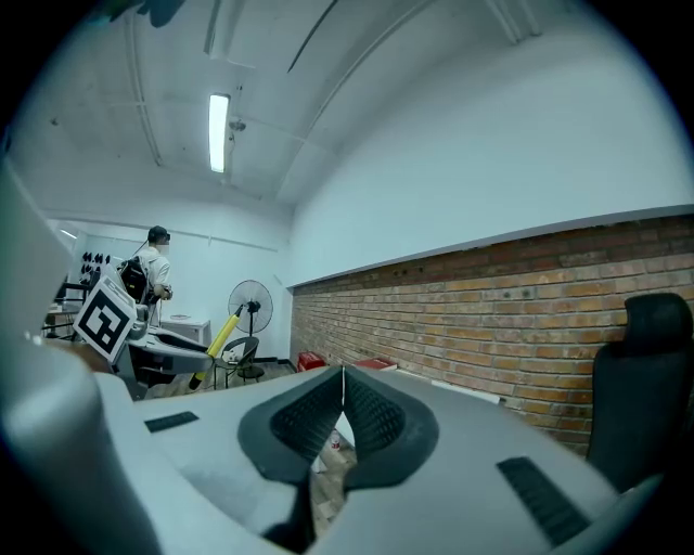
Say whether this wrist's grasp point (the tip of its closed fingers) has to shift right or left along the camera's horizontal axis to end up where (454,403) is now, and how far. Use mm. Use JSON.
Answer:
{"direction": "right", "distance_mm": 58}

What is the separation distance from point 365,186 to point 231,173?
2468mm

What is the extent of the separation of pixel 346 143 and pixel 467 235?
75.36 inches

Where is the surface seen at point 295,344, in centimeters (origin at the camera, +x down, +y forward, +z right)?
(101.9, 243.5, -82.1)

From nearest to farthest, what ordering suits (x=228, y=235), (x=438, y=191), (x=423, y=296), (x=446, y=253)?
(x=438, y=191), (x=446, y=253), (x=423, y=296), (x=228, y=235)

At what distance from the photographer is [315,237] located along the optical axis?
1.950 meters

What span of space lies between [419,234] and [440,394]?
850mm

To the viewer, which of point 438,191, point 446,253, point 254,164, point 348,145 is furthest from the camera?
point 254,164

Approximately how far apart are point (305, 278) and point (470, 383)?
188.7 centimetres

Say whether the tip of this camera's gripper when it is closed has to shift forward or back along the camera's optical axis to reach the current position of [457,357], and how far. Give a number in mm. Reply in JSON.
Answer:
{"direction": "forward", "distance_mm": 562}

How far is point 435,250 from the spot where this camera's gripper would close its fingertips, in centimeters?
79.3

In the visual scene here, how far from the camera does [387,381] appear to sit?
8.7 centimetres

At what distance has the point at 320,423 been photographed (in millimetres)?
81

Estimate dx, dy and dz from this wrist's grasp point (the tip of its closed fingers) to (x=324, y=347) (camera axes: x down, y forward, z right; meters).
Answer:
(0.672, 1.569, -0.235)

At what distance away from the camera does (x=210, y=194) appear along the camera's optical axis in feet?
7.354

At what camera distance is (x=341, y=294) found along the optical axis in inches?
62.16

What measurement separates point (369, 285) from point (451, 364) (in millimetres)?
782

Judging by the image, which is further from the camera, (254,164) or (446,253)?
(254,164)

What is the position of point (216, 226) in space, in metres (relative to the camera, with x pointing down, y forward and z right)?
(-0.926, 2.293, -2.243)

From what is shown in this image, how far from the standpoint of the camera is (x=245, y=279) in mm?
2493

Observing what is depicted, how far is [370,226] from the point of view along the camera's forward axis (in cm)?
112.9

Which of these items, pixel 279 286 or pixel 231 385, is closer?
pixel 231 385

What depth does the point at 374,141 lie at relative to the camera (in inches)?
47.81

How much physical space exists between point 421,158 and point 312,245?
4.870 feet

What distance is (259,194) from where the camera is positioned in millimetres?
2731

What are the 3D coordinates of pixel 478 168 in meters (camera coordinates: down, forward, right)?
(-0.506, 0.538, 0.596)

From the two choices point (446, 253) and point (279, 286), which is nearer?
point (446, 253)
